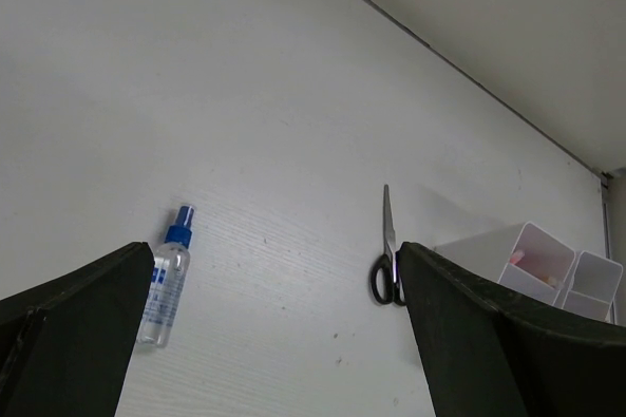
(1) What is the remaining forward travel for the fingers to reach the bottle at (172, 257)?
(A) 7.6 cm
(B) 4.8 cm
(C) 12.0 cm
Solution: (C)
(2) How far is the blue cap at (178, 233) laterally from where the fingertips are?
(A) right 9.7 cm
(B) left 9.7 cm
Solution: (B)
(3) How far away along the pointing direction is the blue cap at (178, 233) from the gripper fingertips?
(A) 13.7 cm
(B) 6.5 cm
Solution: (A)
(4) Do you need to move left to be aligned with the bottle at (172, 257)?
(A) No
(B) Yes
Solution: (B)
